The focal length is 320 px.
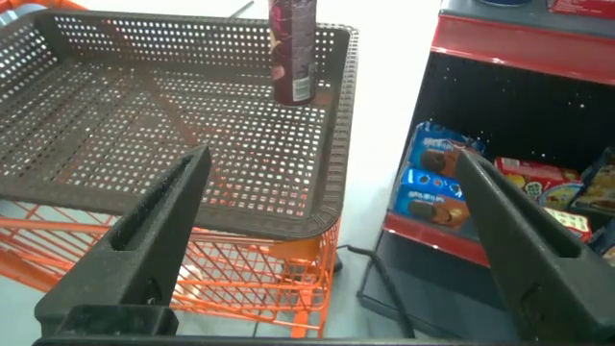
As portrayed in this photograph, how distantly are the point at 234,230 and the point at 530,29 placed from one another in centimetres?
36.6

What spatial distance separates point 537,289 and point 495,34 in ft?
1.14

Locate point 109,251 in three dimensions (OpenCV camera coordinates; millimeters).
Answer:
(-50, 19, 78)

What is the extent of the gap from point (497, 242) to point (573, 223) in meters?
0.60

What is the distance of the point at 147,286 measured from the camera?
0.261ft

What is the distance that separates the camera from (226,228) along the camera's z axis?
27.9 cm

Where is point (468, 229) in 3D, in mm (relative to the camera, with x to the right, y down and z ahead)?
(321, 103, 621)

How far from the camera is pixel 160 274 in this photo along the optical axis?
0.285 feet

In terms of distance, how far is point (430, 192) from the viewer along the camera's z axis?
59.2 cm

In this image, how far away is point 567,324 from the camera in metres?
0.07

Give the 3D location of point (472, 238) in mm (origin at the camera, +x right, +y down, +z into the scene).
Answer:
(329, 123, 621)

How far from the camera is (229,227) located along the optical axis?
0.28 meters

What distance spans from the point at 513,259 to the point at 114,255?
0.365 feet

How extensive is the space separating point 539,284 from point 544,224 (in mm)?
18

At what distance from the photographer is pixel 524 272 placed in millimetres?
88

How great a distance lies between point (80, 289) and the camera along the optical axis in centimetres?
6.9

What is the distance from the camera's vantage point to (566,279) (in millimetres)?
74
